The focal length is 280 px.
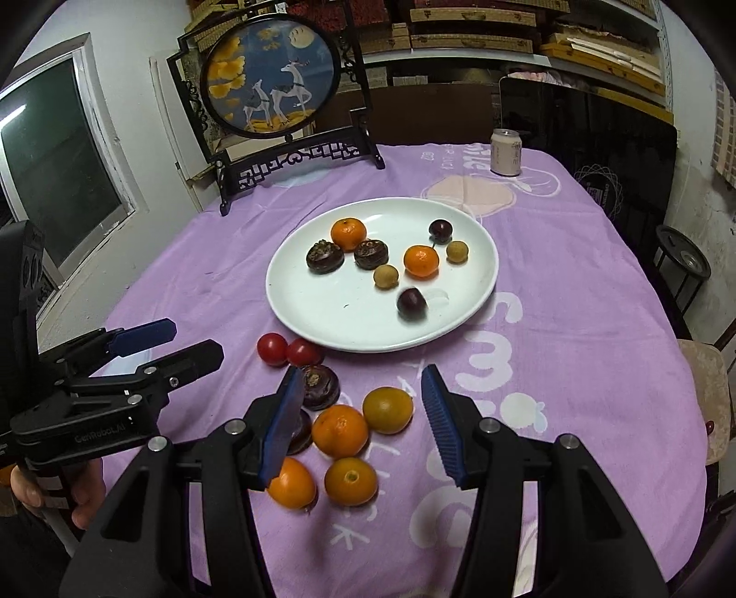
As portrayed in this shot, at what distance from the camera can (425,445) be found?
0.618 feet

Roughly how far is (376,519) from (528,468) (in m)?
0.14

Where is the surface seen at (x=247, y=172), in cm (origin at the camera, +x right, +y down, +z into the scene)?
(-28.3, -31.1, 59.4)

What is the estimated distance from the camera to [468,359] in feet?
0.76

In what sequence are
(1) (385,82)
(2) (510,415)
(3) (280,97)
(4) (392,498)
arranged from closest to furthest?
(4) (392,498) < (2) (510,415) < (3) (280,97) < (1) (385,82)

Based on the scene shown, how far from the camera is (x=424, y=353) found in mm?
246

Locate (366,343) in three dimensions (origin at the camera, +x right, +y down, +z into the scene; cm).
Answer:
(0.2, 3.9, 25.7)

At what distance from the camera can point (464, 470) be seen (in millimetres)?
63

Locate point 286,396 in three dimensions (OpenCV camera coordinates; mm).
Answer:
(-29, 35, 97)

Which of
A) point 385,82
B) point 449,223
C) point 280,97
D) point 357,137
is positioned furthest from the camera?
point 385,82

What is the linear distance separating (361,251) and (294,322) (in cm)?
11.6

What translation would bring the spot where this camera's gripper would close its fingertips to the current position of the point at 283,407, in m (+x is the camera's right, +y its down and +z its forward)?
(-0.030, 0.001, -0.037)

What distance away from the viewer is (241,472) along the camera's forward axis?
0.06m

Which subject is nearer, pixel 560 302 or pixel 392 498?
pixel 392 498

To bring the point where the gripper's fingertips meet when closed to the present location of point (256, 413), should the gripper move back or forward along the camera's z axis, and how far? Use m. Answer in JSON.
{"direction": "back", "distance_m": 0.043}

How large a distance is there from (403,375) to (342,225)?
202 millimetres

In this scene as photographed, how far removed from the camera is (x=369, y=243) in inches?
12.88

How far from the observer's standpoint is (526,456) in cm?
6.5

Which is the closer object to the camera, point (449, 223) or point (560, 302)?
point (560, 302)

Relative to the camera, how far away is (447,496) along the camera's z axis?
157 mm

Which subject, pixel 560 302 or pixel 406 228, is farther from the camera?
pixel 406 228

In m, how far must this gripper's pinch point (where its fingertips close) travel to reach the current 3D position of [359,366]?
0.12

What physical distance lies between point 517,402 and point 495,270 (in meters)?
0.13

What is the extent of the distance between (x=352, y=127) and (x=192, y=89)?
0.39m

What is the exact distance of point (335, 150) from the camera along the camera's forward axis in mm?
606

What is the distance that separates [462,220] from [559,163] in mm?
437

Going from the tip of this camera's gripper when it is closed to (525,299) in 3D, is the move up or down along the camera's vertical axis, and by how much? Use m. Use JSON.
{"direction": "up", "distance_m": 0.038}
